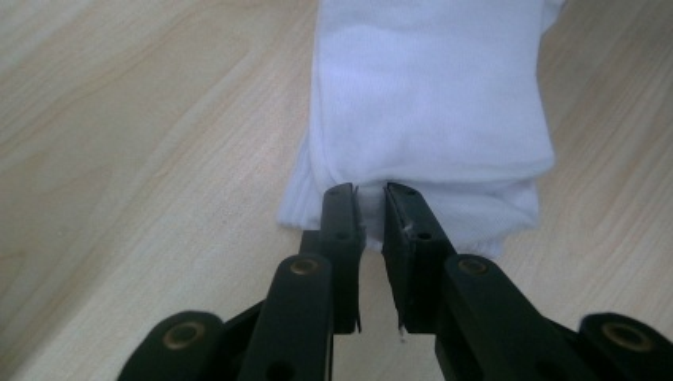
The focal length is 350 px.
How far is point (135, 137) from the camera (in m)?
0.133
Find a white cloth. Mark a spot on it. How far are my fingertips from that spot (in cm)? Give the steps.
Where the fingertips would meet: pixel (366, 213), depth ~ 11.4 cm
White cloth: pixel (426, 123), depth ~ 11.8 cm
Forward = object depth - fingertip depth = 11.8 - 11.4 = 0.4 cm
Right of the fingertips ~ 2.1 cm
Down from the fingertips ~ -3.1 cm
Distance = sqrt(forward**2 + right**2 + down**2) = sqrt(0.4**2 + 2.1**2 + (-3.1)**2) = 3.8 cm
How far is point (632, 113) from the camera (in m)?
0.160
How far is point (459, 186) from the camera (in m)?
0.114
